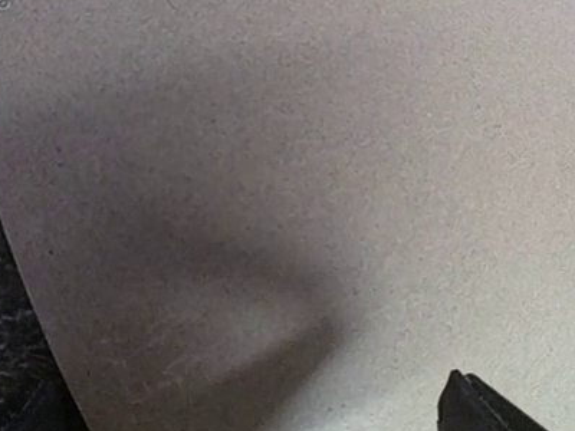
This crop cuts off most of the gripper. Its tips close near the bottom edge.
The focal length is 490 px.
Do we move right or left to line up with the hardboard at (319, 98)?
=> right
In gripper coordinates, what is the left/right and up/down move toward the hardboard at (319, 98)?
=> right: 1.7 cm / up: 4.9 cm
